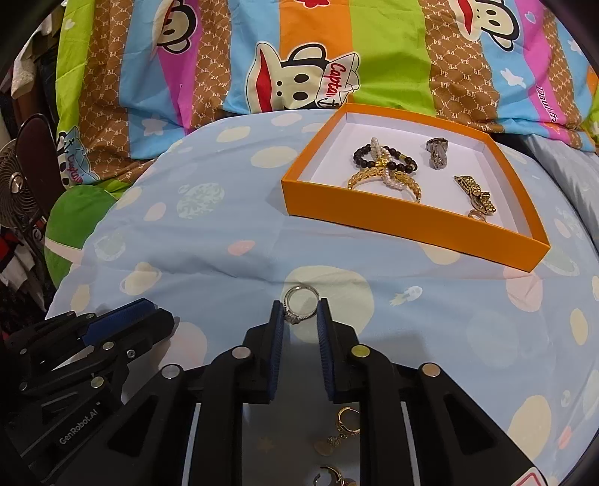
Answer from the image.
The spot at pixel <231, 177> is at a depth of 0.222 m.
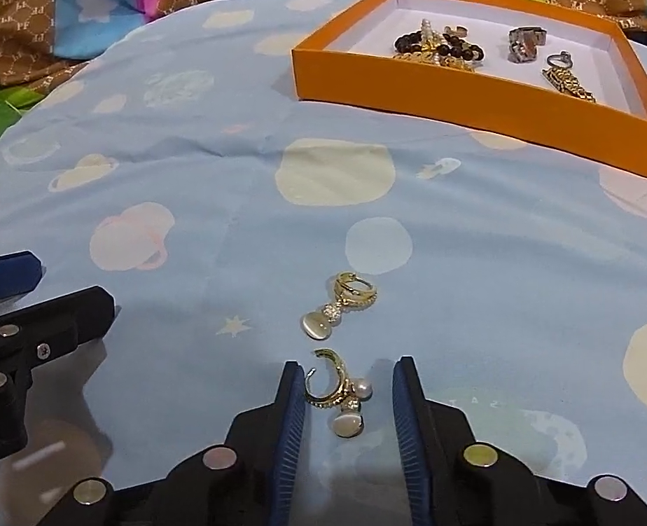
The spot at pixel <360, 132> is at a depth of 0.213 m.
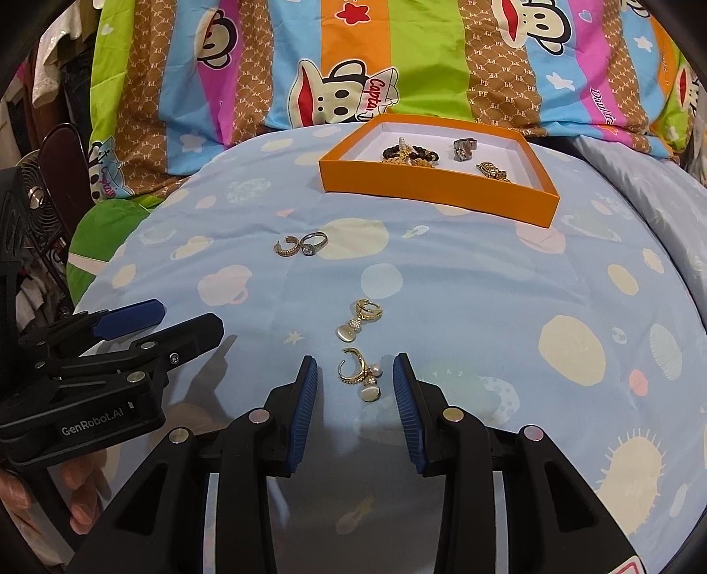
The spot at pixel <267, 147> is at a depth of 0.367 m.
